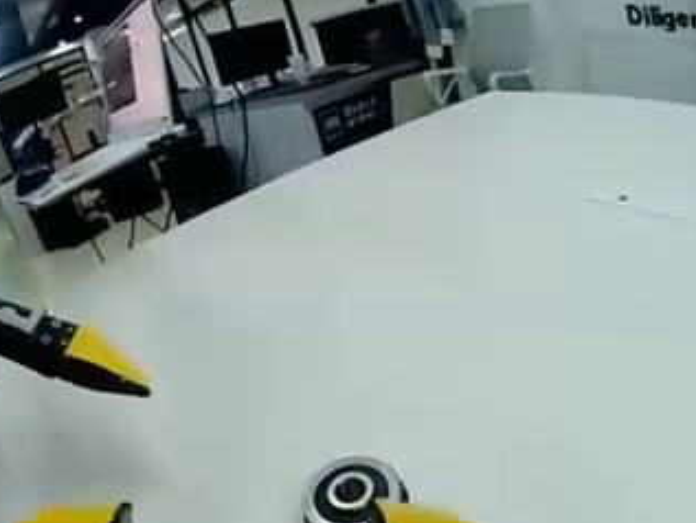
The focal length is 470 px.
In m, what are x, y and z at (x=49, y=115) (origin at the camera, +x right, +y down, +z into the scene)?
(-2.292, -1.223, 3.016)

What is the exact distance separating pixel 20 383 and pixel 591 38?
125.8cm

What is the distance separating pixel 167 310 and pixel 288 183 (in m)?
0.331

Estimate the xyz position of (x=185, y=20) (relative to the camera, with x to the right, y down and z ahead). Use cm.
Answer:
(-151.8, -250.2, 411.0)

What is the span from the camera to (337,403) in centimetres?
25.2

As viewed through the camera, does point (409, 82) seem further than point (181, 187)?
No

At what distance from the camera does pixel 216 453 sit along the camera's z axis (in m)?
0.228

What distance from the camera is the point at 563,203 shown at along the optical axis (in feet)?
1.402

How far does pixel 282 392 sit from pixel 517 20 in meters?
2.269

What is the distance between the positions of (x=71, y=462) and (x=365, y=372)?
19.1 cm

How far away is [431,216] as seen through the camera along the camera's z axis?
0.459 metres

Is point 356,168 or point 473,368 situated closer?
point 473,368

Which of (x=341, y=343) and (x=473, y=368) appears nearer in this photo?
(x=473, y=368)

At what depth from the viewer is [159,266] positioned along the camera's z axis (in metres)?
0.487

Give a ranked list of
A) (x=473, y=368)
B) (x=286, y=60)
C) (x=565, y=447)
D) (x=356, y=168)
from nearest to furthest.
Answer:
(x=565, y=447) → (x=473, y=368) → (x=356, y=168) → (x=286, y=60)

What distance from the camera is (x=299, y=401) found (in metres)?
0.258

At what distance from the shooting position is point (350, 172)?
0.658 m

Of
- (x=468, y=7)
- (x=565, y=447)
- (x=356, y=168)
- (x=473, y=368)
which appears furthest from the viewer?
(x=468, y=7)

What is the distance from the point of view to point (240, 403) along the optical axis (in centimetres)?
26.3

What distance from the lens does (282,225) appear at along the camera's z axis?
518mm

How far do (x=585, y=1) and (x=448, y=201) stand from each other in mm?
2030

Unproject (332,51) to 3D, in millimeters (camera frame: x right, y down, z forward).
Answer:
(-48, -1549, 3222)

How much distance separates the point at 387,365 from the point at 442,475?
88 mm
